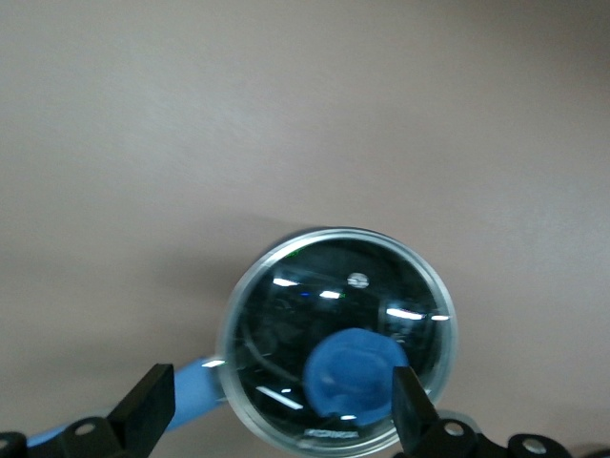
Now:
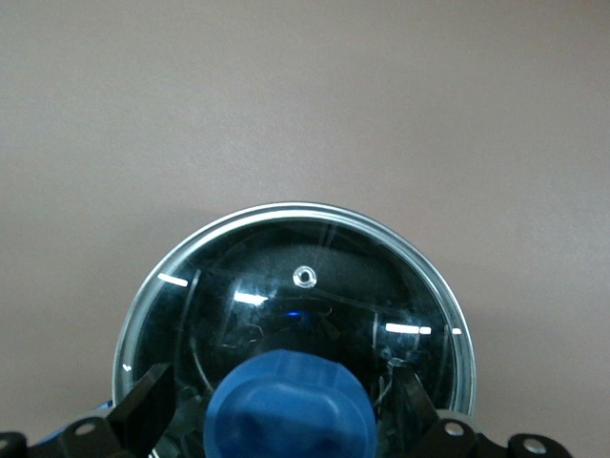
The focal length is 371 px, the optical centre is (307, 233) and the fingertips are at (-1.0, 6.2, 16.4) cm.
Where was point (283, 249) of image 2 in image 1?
[341, 256]
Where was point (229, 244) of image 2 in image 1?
[306, 252]
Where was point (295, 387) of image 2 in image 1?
[360, 351]
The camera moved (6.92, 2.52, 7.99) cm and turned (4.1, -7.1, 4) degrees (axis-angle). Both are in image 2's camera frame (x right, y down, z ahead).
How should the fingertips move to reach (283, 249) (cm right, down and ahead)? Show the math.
Same point in image 1: (341, 256)
Lens distortion: small
Corrected for the turn = (341, 256) rotated by (-4.1, 7.1, -4) degrees = (391, 279)
Shift in x = 391 − 283 = 108 px
Pixels from centre = 391 − 307 = 84 px
Depth = (focal length × move right − pixels from centre × move ahead) / shift = (371 × 6.92 − 84 × 7.99) / 108 = (2567.32 − 671.16) / 108 = 1896.16 / 108 = 17.6 cm
Right of the camera = (x − centre x) × depth / focal length = (283 − 307) × 17.6 / 371 = -1.1 cm
Down from the camera = (y − centre y) × depth / focal length = (249 − 233) × 17.6 / 371 = 0.8 cm
From the fingertips = (right, down, depth) − fingertips = (-1.1, 0.8, 17.6) − (-1.0, 6.2, 16.4) = (-0.1, -5.4, 1.2) cm
If I closed now, would that point be between the fingertips? no
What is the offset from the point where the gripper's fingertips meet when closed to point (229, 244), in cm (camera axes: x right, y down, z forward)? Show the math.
Same point in image 1: (306, 252)
Lens distortion: small
Corrected for the turn = (306, 252) rotated by (-4.1, 7.1, -4) degrees = (355, 277)
Shift in x = 355 − 229 = 126 px
Pixels from centre = 355 − 307 = 48 px
Depth = (focal length × move right − pixels from centre × move ahead) / shift = (371 × 6.92 − 48 × 7.99) / 126 = (2567.32 − 383.52) / 126 = 2183.8 / 126 = 17.3 cm
Right of the camera = (x − centre x) × depth / focal length = (229 − 307) × 17.3 / 371 = -3.6 cm
Down from the camera = (y − centre y) × depth / focal length = (244 − 233) × 17.3 / 371 = 0.5 cm
From the fingertips = (right, down, depth) − fingertips = (-3.6, 0.5, 17.3) − (-1.0, 6.2, 16.4) = (-2.6, -5.7, 0.9) cm
If I closed now, would that point be between the fingertips? no
